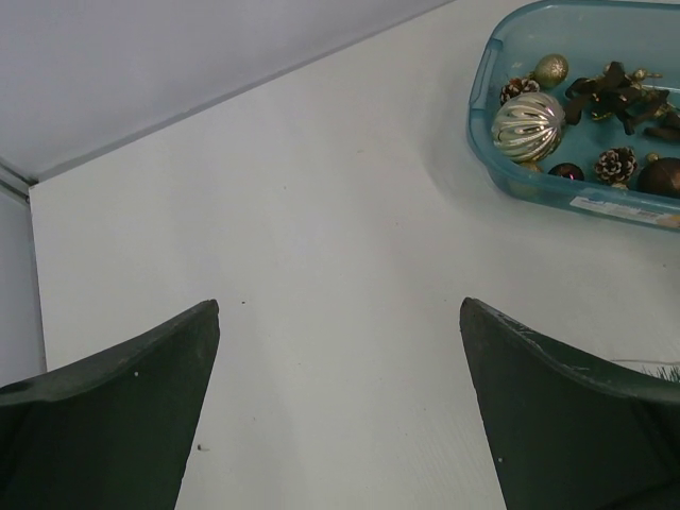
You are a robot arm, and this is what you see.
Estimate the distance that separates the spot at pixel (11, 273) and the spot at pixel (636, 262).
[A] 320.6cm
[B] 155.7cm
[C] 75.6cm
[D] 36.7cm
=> C
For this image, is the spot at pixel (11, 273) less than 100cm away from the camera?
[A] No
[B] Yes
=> B
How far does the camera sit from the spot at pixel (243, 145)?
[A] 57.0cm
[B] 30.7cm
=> A
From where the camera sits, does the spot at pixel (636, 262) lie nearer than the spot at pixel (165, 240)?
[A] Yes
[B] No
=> A
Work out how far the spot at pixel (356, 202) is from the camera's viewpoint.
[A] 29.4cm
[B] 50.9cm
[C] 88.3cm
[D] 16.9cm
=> B
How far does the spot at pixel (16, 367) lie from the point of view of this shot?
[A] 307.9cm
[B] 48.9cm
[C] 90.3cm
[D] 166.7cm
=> B
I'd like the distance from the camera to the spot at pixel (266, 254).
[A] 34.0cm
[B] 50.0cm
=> B
